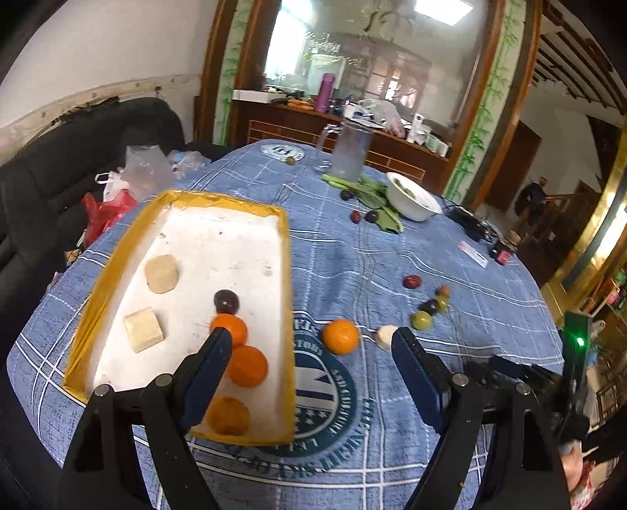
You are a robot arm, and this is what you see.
From the viewpoint of this photo, the yellow-rimmed tray is 12 inches away.
From the viewpoint of this photo, the orange at pixel (340, 335) is 9 inches away.
From the viewpoint of this photo, the pale rough round fruit at pixel (384, 333) is 10 inches away.
The yellow-rimmed tray at pixel (225, 241) and the pale rough round fruit at pixel (384, 333) sit about 9 inches from each other.
